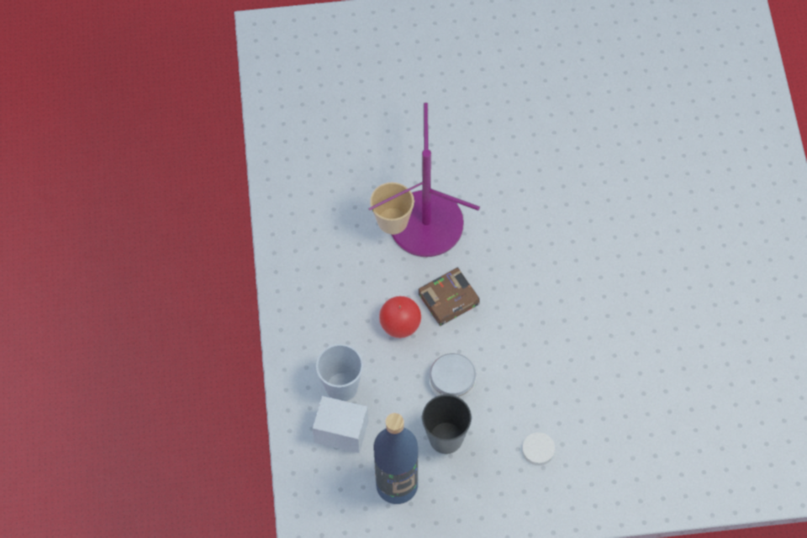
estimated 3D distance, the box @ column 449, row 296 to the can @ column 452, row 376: 0.16 m
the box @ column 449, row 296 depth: 3.34 m
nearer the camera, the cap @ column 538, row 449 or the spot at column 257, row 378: the cap @ column 538, row 449
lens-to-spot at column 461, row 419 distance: 3.21 m
